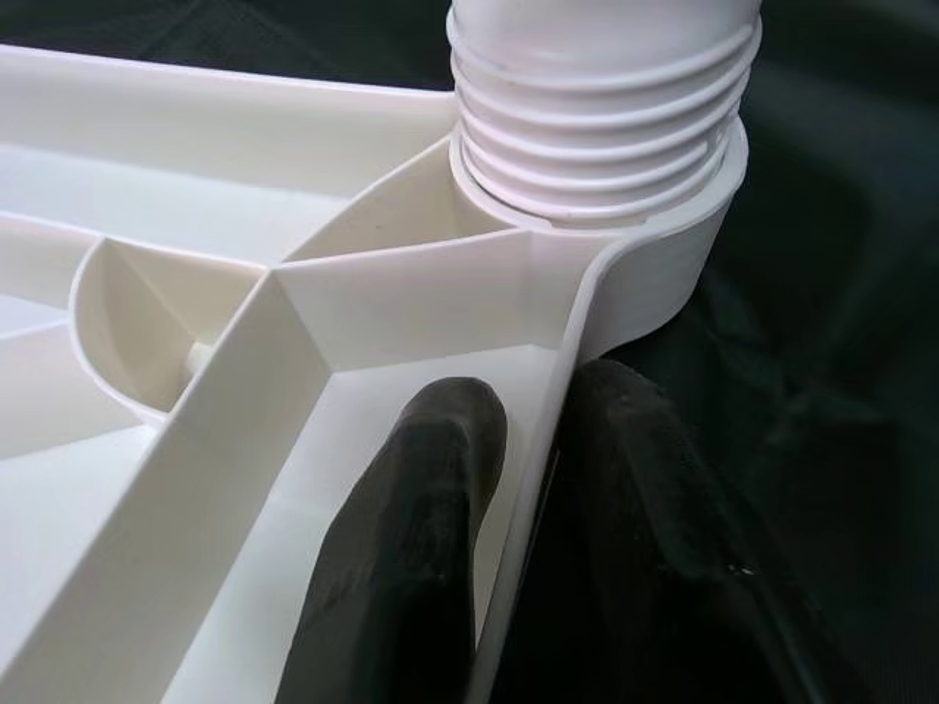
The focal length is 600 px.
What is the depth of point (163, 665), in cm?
10.4
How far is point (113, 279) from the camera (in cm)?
13.2
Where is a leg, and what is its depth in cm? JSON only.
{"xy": [602, 101], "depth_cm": 8.9}
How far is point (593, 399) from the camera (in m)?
0.08
